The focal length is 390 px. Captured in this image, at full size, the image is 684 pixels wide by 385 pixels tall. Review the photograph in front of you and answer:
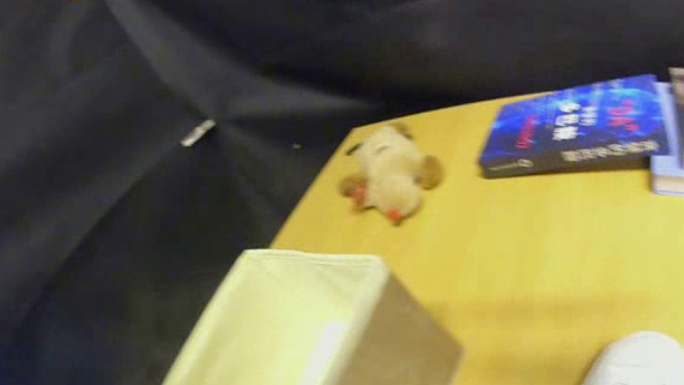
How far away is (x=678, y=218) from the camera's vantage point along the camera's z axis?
305 millimetres

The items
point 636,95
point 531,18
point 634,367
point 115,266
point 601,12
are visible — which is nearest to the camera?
point 634,367

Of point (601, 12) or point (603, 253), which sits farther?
point (601, 12)

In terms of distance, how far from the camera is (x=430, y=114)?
0.850 meters

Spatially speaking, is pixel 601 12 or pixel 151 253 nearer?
pixel 601 12

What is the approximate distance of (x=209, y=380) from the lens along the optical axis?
35.2 cm

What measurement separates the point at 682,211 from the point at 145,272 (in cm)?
111.9

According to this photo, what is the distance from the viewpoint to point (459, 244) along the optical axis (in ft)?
1.565

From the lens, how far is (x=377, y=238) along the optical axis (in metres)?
0.584

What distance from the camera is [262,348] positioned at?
40.7 centimetres

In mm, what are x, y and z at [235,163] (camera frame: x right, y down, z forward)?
(-327, -108, 1176)

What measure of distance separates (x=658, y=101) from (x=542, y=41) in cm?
32.4

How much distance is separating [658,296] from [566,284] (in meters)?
0.099

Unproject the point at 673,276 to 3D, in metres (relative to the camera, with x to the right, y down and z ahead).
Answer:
(0.305, 0.077, 0.263)

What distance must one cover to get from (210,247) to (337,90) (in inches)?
22.99

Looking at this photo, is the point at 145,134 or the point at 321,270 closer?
the point at 321,270

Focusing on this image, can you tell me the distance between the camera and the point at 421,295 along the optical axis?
44.4cm

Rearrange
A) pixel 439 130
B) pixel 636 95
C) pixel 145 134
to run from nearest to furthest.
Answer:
1. pixel 636 95
2. pixel 439 130
3. pixel 145 134

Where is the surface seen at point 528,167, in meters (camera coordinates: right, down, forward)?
(0.247, -0.046, 0.488)

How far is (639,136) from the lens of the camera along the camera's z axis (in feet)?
1.161

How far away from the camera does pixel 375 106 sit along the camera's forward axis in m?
0.974

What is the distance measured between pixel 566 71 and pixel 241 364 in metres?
0.778

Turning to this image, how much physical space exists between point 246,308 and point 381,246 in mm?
235
